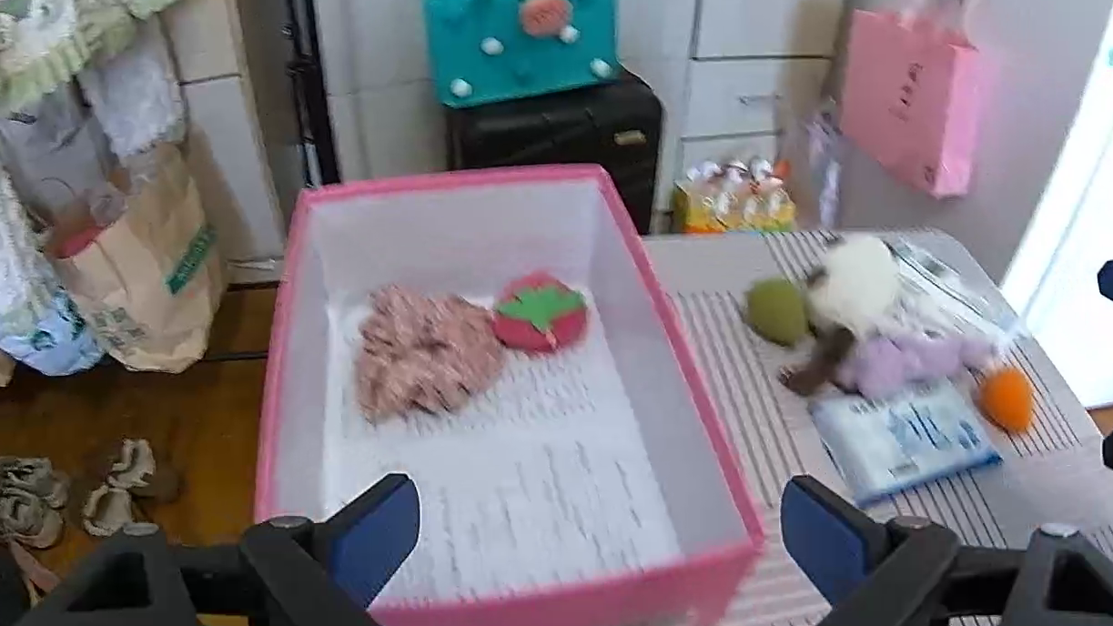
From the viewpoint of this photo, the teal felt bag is 0.95 m away.
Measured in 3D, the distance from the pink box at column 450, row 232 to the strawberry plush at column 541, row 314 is 0.08 m.
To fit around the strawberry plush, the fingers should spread 0.06 m.
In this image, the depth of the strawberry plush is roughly 0.45 m.
